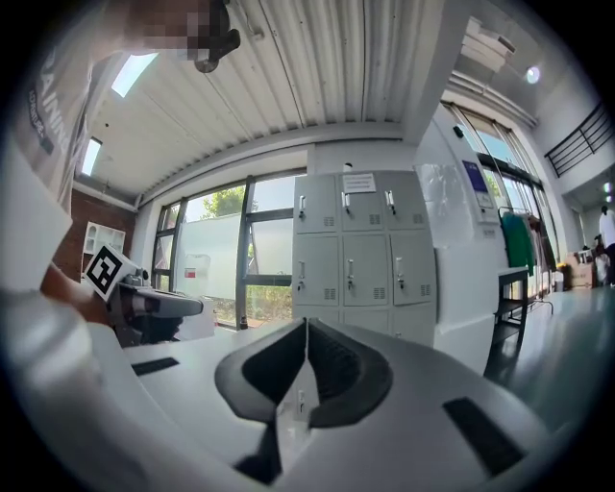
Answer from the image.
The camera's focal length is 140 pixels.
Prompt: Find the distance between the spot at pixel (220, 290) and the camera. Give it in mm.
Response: 1785 millimeters.

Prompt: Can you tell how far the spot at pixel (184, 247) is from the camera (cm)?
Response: 211.2 centimeters.

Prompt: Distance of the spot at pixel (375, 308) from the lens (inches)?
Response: 29.7 inches.

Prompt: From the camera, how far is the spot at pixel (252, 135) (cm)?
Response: 159.0 centimeters.

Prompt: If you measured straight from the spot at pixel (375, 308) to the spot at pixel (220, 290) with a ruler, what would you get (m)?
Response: 1.935 meters.

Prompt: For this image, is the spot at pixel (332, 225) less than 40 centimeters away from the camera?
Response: No.

